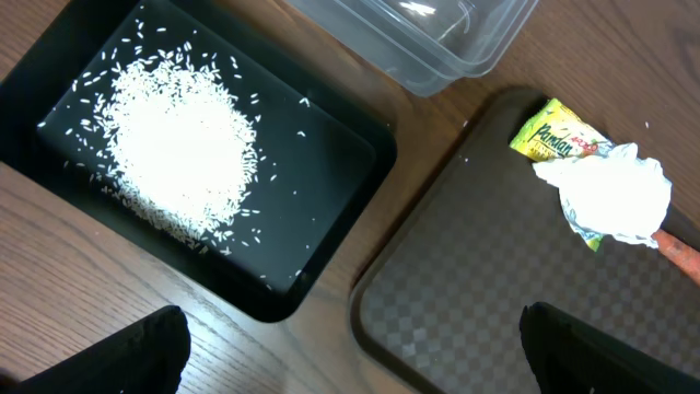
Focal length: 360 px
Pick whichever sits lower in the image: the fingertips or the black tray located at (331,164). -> The fingertips
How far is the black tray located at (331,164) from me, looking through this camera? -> 0.325 meters
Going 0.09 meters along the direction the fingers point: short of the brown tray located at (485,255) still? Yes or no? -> Yes
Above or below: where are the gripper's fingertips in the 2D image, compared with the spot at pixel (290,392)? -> Above
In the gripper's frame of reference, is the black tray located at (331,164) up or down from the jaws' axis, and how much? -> Down 0.044 meters
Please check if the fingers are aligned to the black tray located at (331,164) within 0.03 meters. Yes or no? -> No
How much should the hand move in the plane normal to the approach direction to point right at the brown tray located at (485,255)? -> Right 0.127 meters / down 0.127 meters
